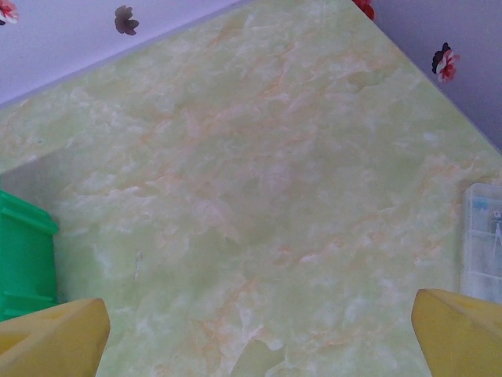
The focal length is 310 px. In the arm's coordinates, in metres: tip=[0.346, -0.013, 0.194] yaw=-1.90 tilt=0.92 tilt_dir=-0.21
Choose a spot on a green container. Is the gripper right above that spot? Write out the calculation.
Green container: pixel (28, 292)
Spot straight below the gripper: (295, 331)
Offset right in the picture ≈ -0.222 m
Offset up in the picture ≈ 0.034 m
Picture right, in the arm's axes = (cos(yaw), sin(yaw)) = (cos(-1.90), sin(-1.90)) = (-0.323, -0.946)
Picture up, in the arm's axes = (-sin(yaw), cos(yaw)) = (0.946, -0.323)
Move = offset right × picture right + offset up × picture up = -0.222 × (-0.323, -0.946) + 0.034 × (0.946, -0.323) = (0.104, 0.199) m
New position = tip + move = (0.346, -0.013) + (0.104, 0.199) = (0.450, 0.186) m
Length of the move = √(0.104² + 0.199²) = 0.225 m
Lined up (within 0.02 m)? 0.225 ≥ 0.02, so no
